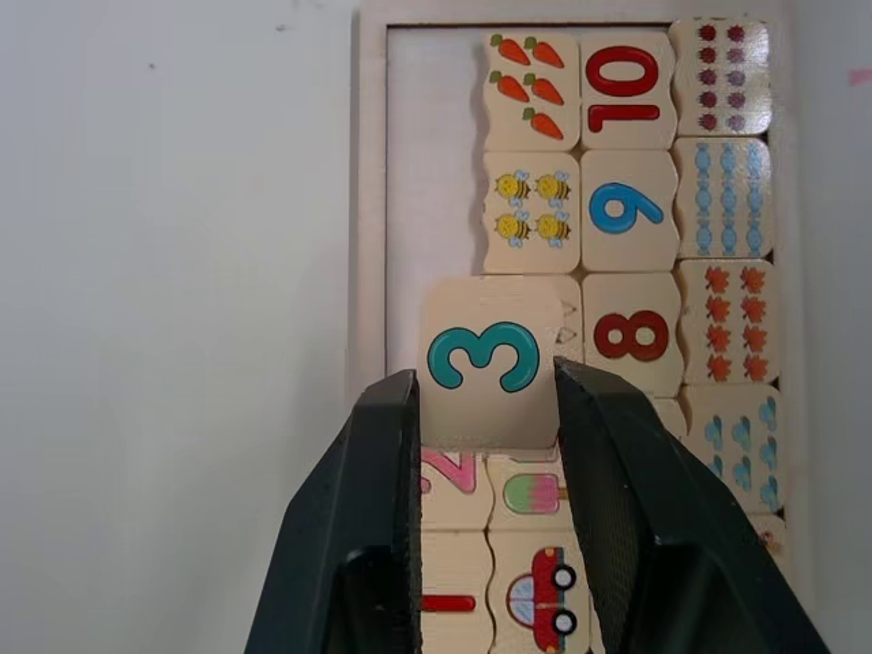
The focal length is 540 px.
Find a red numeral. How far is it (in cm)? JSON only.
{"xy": [609, 323], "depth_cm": 15.4}
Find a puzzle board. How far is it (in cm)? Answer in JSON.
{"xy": [431, 237], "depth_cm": 15.7}
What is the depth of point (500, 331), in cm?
10.0
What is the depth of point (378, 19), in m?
0.163
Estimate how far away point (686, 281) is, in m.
0.155
